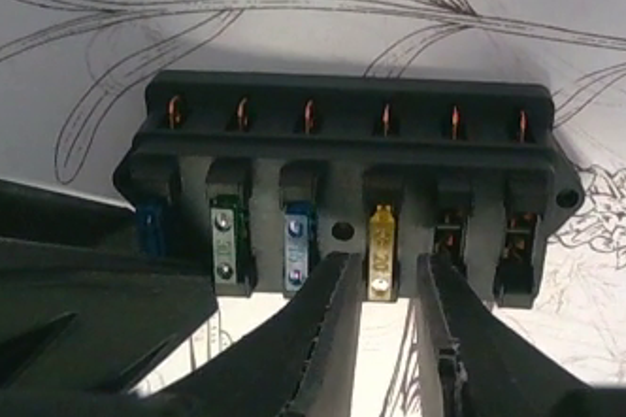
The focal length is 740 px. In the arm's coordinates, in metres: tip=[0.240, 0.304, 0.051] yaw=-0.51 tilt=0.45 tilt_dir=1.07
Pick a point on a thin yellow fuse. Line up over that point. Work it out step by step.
Thin yellow fuse: pixel (381, 229)
Going straight down, the gripper lands at: (371, 252)
Gap right in the picture ≈ 0.002 m
Gap up in the picture ≈ 0.006 m
Picture right, in the arm's axes = (cos(yaw), sin(yaw)) = (cos(-0.51), sin(-0.51)) = (0.873, -0.488)
Picture up, in the arm's axes = (-sin(yaw), cos(yaw)) = (0.488, 0.873)
Move = gap right × picture right + gap up × picture up = 0.002 × (0.873, -0.488) + 0.006 × (0.488, 0.873) = (0.005, 0.004) m
Target = tip + move = (0.240, 0.304) + (0.005, 0.004) = (0.245, 0.308) m
Length of the move = √(0.005² + 0.004²) = 0.006 m
Lined up before the move (within 0.02 m)? 0.006 < 0.02, so yes
